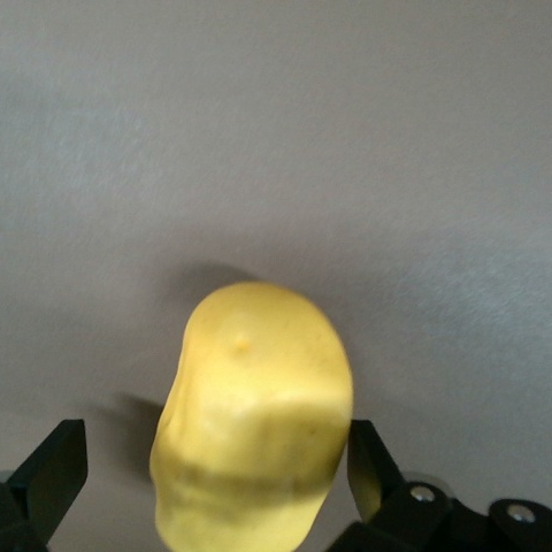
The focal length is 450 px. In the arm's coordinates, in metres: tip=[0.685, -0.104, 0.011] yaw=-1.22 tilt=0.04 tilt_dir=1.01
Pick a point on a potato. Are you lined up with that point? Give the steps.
Potato: pixel (254, 403)
Spot straight below the gripper: (218, 449)
Gap right in the picture ~ 0.015 m
Gap up in the picture ~ 0.031 m
Picture right, in the arm's axes = (cos(yaw), sin(yaw)) = (cos(-1.22), sin(-1.22)) = (0.344, -0.939)
Picture up, in the arm's axes = (-sin(yaw), cos(yaw)) = (0.939, 0.344)
Move = gap right * picture right + gap up * picture up = 0.015 * (0.344, -0.939) + 0.031 * (0.939, 0.344) = (0.034, -0.003) m
Goal = tip + move = (0.685, -0.104) + (0.034, -0.003) = (0.719, -0.107) m
Length of the move = sqrt(0.034**2 + (-0.003)**2) = 0.034 m
Lined up (within 0.02 m)? 0.034 >= 0.02, so no
